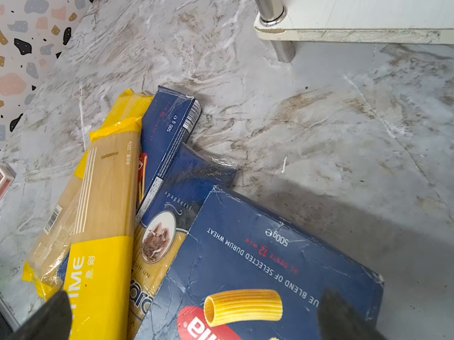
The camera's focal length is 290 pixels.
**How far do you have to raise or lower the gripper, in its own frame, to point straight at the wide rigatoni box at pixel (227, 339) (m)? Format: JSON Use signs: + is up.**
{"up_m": -0.120}

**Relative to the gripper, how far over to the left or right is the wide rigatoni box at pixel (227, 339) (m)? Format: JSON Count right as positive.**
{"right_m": 0.023}

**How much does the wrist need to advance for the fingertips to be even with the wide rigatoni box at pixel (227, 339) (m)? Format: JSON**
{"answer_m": 0.061}

